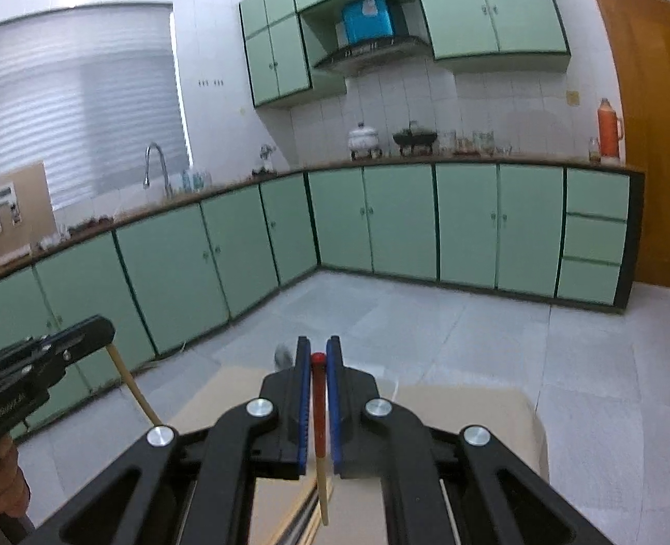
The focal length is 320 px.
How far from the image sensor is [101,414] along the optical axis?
3.569 ft

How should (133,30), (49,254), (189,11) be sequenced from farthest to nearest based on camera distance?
(189,11) > (133,30) > (49,254)

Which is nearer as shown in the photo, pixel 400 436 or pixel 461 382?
pixel 400 436

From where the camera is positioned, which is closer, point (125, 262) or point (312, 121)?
point (125, 262)

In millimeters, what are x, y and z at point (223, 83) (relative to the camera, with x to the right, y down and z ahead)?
(-844, -1472, 2043)

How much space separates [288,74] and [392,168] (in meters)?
1.10

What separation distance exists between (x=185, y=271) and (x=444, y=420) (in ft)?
4.78

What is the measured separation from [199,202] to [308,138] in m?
1.48

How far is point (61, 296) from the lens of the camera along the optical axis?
40.07 inches

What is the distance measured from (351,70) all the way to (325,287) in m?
1.60

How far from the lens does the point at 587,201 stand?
1.16 meters

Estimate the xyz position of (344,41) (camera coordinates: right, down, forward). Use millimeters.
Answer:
(98, -1830, 2044)

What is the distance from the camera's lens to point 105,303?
1.20 meters

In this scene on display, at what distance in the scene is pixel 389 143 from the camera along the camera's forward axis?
2243mm

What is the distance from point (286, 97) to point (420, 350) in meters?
1.97

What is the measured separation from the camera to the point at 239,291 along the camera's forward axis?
1.81 meters

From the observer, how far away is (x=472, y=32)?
47.59 inches

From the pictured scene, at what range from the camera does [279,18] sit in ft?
5.88

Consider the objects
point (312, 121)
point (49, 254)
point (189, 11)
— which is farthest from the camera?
point (312, 121)

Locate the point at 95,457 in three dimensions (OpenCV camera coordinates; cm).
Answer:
(-96.3, 76.5, 84.8)

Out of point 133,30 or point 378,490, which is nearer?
point 378,490

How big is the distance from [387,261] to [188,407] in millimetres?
1703

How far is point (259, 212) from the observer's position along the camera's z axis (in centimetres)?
187.5
